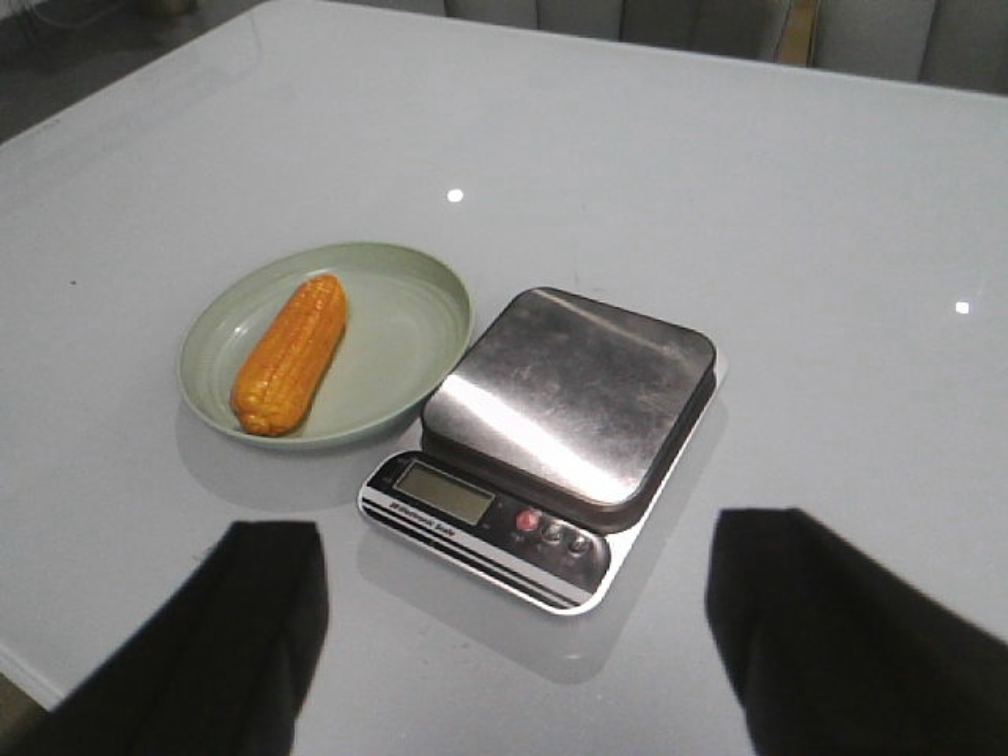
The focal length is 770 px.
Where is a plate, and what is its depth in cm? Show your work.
Position in the image: (407, 334)
Edges: (178, 381), (471, 312)
Span in the image = sqrt((471 - 178)^2 + (381 - 312)^2) = 301 px
Real span ≈ 19.3 cm
Distance from the camera = focal length * real span / span in the image = 770 * 19.3 / 301 = 49.4 cm
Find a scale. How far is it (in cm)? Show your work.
Position in the image: (558, 429)
Edges: (446, 379), (659, 492)
Span in the image = sqrt((659 - 446)^2 + (492 - 379)^2) = 241 px
Real span ≈ 13.9 cm
Distance from the camera = focal length * real span / span in the image = 770 * 13.9 / 241 = 44.4 cm
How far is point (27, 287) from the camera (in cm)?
63.9
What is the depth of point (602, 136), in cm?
72.7
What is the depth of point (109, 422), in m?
0.516
